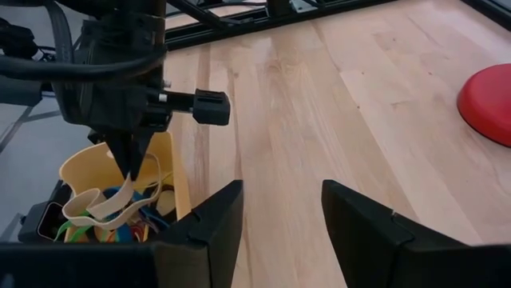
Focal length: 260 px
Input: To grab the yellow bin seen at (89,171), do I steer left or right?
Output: left
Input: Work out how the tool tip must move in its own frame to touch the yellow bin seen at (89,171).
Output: left by 0.222 meters, then down by 0.089 meters, then forward by 0.195 meters
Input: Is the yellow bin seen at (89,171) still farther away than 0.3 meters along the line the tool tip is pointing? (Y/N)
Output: N
